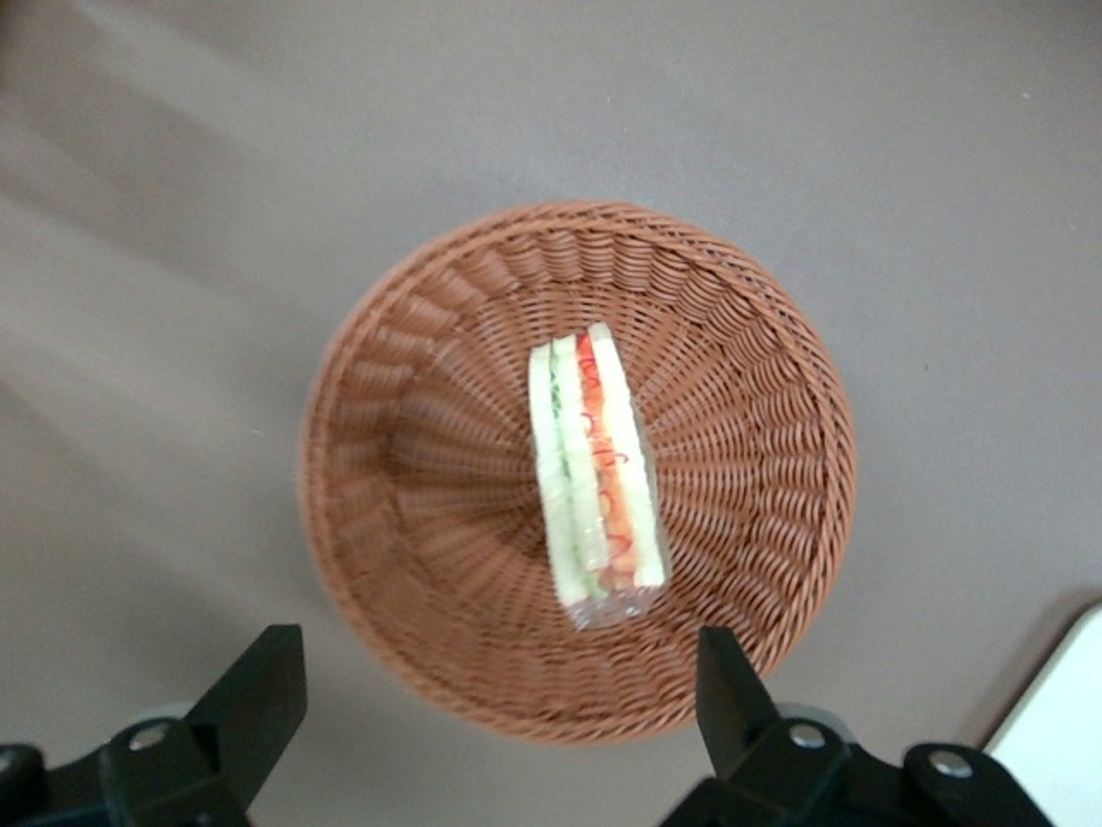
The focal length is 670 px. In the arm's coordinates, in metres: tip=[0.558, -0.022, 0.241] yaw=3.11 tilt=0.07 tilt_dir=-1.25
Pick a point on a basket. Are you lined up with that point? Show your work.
Basket: at (419, 474)
Going straight down, the gripper lands at: (534, 506)
Error right in the image ≈ -0.073 m
Error up in the image ≈ -0.002 m
Image right, in the arm's axes = (cos(yaw), sin(yaw)) = (cos(3.11), sin(3.11)) = (-1.000, 0.032)
Image up, in the arm's axes = (-sin(yaw), cos(yaw)) = (-0.032, -1.000)
Move = error right × image right + error up × image up = -0.073 × (-1.000, 0.032) + (-0.002) × (-0.032, -1.000) = (0.073, 0.000) m
Goal = tip + move = (0.558, -0.022) + (0.073, 0.000) = (0.631, -0.022) m
Length of the move = √(0.073² + 0.000²) = 0.073 m
Lined up (within 0.02 m)? 0.073 ≥ 0.02, so no
